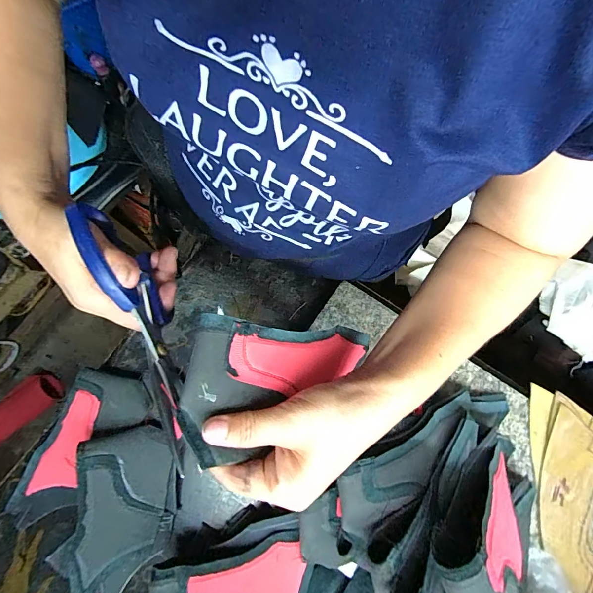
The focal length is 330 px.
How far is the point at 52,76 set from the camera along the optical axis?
278 mm

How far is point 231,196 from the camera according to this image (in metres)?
0.29

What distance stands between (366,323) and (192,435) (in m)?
0.26

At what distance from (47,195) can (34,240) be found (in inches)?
1.37

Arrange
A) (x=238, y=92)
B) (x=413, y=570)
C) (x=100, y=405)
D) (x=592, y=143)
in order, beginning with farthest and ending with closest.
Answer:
(x=100, y=405), (x=413, y=570), (x=238, y=92), (x=592, y=143)

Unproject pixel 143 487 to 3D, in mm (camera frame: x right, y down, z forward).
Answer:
(-163, 204, 363)

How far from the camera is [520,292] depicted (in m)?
0.27

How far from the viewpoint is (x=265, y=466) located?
20.5 centimetres

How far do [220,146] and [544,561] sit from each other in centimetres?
48.6

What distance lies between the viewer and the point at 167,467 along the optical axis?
373mm

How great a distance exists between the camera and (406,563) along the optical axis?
0.877ft

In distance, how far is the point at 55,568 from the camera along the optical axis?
366 millimetres

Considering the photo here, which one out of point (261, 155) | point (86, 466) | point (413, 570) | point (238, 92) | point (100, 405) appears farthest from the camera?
point (100, 405)

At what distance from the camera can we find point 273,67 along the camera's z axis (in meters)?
0.17

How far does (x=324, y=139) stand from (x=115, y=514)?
41.7 cm

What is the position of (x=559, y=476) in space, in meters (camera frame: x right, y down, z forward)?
(0.293, 0.200, 0.359)

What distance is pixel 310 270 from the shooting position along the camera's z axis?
0.40 metres

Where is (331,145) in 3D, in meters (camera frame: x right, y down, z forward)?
(0.021, -0.089, 0.193)

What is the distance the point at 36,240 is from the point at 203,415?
0.543 feet

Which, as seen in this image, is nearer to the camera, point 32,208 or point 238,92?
point 238,92

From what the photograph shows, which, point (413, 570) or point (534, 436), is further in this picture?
point (534, 436)

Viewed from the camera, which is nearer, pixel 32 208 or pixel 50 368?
pixel 32 208

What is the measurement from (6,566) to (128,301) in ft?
1.28
